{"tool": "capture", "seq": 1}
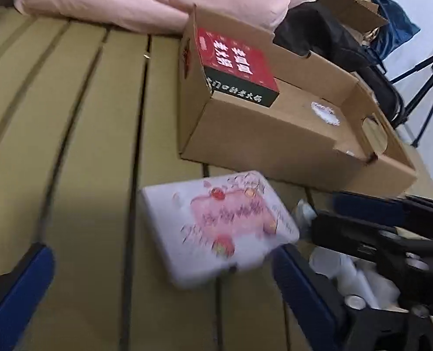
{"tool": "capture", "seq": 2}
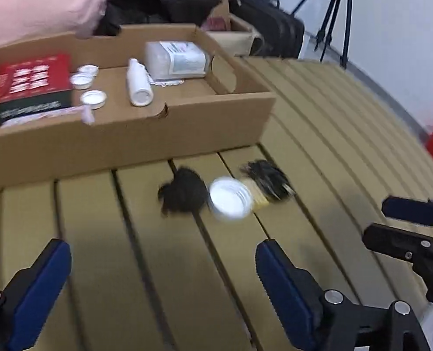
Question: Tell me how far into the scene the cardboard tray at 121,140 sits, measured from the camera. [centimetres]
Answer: 21.7 cm.

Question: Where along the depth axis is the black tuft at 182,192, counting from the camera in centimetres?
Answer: 21.5 cm.

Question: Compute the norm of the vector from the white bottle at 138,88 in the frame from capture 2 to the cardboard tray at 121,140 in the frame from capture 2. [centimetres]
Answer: 10.6 cm.

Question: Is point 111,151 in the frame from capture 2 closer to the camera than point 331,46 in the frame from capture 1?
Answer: Yes.

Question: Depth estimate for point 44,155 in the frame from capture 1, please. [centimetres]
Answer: 16.5 cm.

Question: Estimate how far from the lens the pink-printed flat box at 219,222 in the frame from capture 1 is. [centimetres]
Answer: 17.4 cm.

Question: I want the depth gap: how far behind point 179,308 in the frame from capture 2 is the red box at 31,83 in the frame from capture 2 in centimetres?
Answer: 6.9 cm.

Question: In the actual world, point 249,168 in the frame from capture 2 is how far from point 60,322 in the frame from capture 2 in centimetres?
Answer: 22.3 cm.

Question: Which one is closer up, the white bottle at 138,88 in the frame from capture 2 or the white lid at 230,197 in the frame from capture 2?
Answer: The white lid.

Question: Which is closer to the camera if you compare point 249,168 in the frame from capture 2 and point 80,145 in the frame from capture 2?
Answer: Point 80,145 in the frame from capture 2.

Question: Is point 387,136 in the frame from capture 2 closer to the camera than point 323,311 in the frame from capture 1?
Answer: No.

